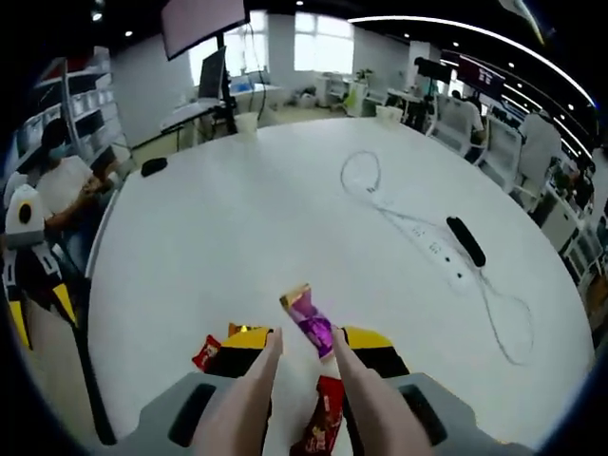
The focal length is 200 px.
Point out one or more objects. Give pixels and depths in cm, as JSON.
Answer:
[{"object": "purple snack", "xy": [312, 323], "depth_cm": 19.4}, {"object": "white table", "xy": [237, 218], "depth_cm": 32.0}]

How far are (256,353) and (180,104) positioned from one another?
2813 mm

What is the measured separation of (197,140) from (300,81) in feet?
11.668

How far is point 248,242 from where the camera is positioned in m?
0.286

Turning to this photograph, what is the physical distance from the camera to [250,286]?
23.9 centimetres

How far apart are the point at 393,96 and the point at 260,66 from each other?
290.2 cm

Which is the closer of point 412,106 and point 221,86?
point 221,86

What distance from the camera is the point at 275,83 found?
3556 millimetres

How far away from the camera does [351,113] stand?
342.4 centimetres

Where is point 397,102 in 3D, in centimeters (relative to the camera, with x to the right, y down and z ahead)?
(153.9, -227.6, 263.0)

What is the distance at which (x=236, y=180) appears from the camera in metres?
0.401

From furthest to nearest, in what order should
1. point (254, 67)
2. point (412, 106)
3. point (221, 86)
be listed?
1. point (254, 67)
2. point (412, 106)
3. point (221, 86)

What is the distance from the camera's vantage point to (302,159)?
1.525 feet

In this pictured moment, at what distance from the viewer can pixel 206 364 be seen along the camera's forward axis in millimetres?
156

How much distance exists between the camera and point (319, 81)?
356.8 centimetres

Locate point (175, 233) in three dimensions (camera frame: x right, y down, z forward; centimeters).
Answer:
(-22.9, -0.4, 29.6)

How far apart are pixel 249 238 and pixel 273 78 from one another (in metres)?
4.785

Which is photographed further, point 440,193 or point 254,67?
point 254,67
